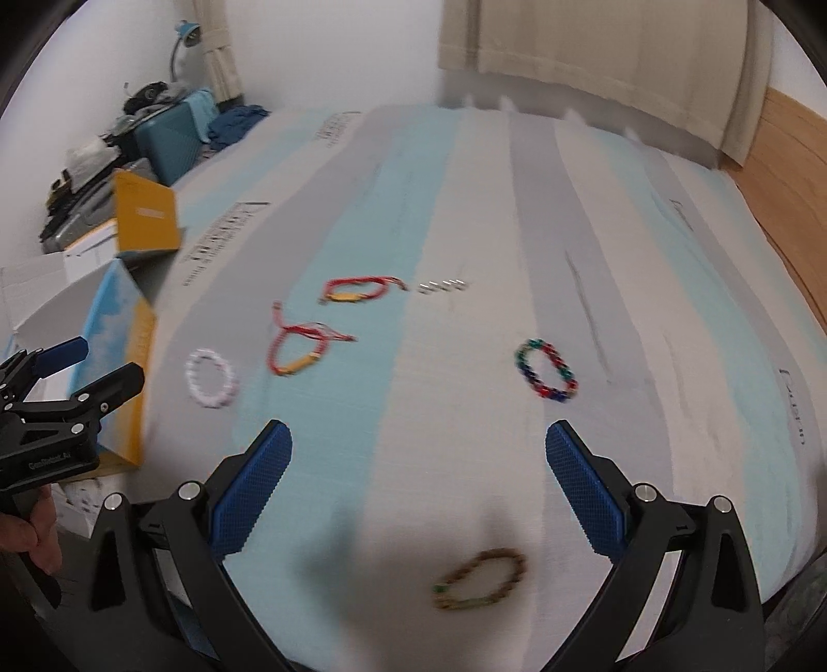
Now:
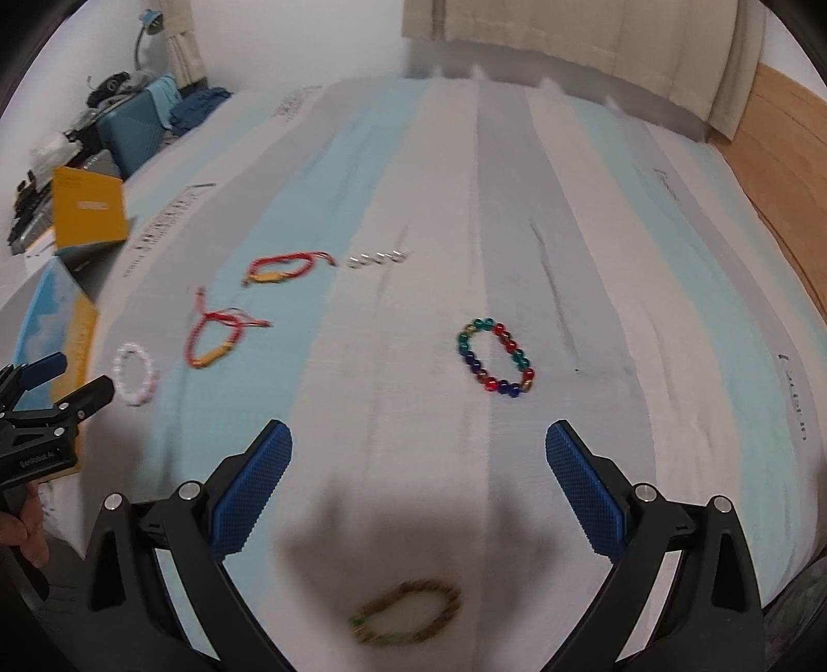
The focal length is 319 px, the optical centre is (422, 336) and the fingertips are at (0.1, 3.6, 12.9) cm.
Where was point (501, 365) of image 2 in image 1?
[551, 377]
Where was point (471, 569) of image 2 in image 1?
[533, 538]
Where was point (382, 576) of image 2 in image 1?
[464, 547]
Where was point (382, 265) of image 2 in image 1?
[448, 292]
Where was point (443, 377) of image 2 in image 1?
[506, 386]
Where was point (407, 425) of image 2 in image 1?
[480, 425]
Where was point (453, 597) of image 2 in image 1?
[519, 563]
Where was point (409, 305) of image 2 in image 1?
[475, 327]
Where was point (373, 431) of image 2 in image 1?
[454, 430]
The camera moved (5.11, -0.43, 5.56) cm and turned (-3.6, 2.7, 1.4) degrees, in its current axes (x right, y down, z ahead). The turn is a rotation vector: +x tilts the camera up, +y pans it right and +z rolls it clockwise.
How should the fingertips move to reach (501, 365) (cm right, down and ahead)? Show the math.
Match in image 1: (551, 377)
Lens distortion: too large to triangulate
Estimated depth ≈ 25.0 cm
Right of the camera = (x − centre x) × depth ÷ focal length = (501 − 422) × 25.0 ÷ 319 = 6.2 cm
Down from the camera = (y − centre y) × depth ÷ focal length = (365 − 336) × 25.0 ÷ 319 = 2.3 cm
From the fingertips = (right, down, depth) − fingertips = (6.2, 2.3, 25.0) − (0.1, 3.6, 12.9) = (6.1, -1.3, 12.1) cm
Between the fingers? no
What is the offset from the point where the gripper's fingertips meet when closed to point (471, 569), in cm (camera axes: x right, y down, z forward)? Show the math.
Match in image 1: (533, 538)
Lens distortion: large, but it mostly cancels out here
With the camera's turn undone = (533, 538) rotated by (3.6, -2.7, -1.4) degrees = (517, 506)
Disparity in y = 506 − 569 = -63 px
Pixels from centre = 506 − 336 = 170 px
Depth = (focal length × move down − pixels from centre × move ahead) ÷ disparity = (319 × (-0.43) − 170 × 5.56) ÷ (-63) = (-137.17 − 945.2) ÷ (-63) = -1082.37 ÷ (-63) = 17.2 cm
Right of the camera ≈ 3.3 cm
Down from the camera ≈ 15.8 cm
From the fingertips = (right, down, depth) − fingertips = (3.3, 15.8, 17.2) − (0.1, 3.6, 12.9) = (3.2, 12.2, 4.3) cm
Between the fingers? no
